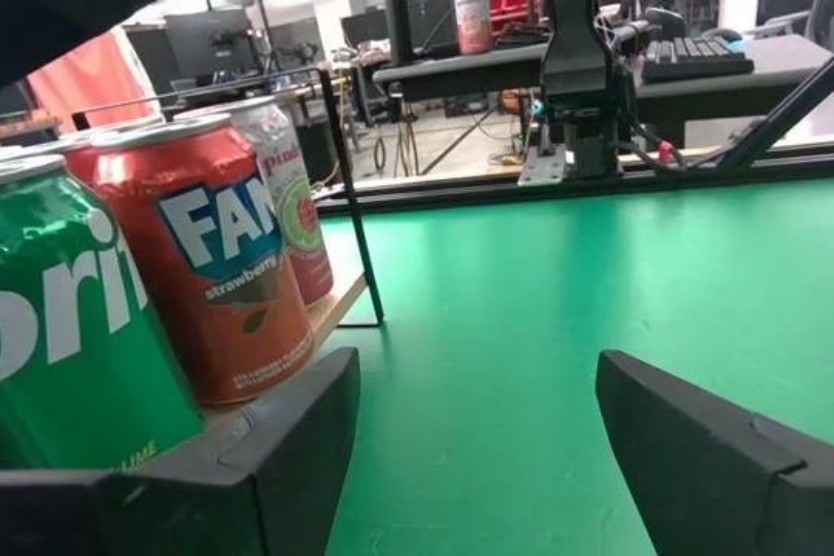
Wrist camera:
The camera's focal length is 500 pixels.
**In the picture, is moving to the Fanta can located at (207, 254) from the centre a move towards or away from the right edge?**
Away from

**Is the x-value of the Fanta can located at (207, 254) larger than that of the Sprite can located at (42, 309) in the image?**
Yes

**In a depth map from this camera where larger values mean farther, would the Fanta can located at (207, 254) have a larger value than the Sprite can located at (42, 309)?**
Yes

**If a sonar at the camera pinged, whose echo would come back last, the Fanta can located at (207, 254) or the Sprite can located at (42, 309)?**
The Fanta can

